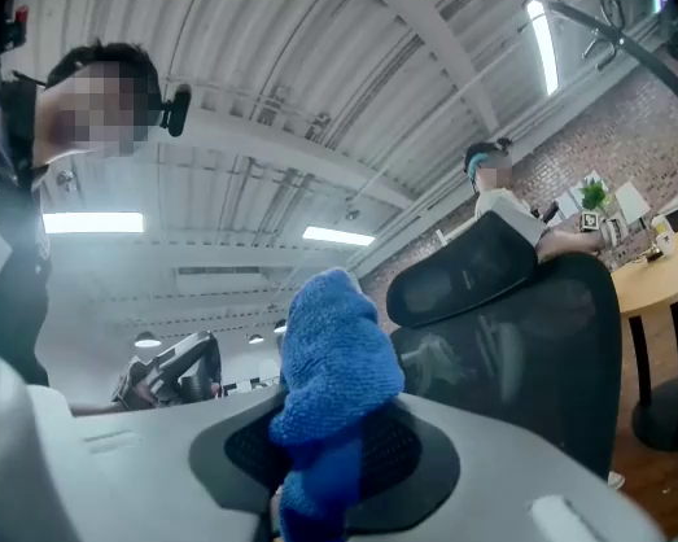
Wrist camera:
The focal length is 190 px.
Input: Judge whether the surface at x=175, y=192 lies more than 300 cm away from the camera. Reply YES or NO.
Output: NO.
